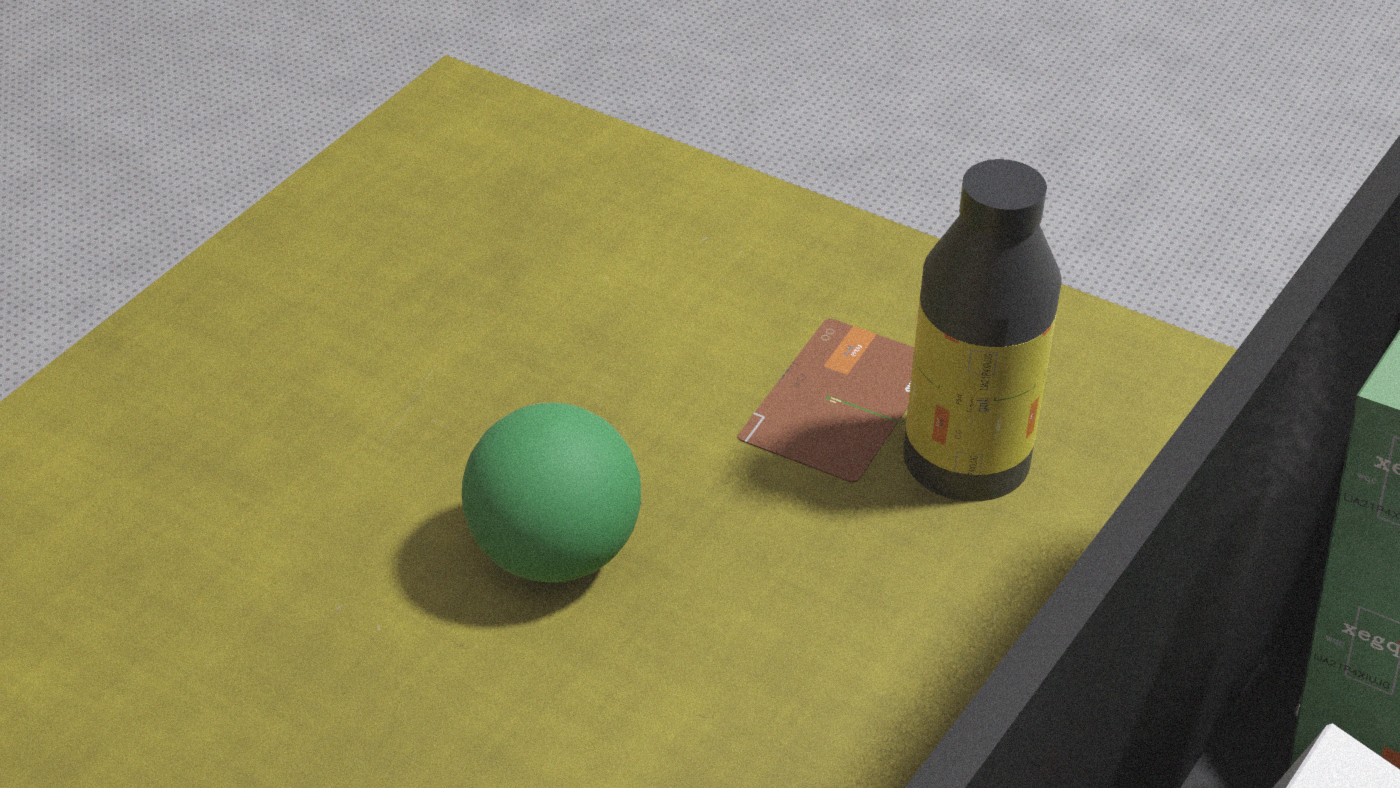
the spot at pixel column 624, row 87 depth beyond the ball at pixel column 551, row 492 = 167 centimetres
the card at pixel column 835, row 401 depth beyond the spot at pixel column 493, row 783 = 14 centimetres
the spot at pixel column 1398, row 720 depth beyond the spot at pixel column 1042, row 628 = 12 centimetres
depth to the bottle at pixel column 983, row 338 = 74 centimetres
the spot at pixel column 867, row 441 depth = 82 centimetres
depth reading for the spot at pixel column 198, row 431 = 82 centimetres
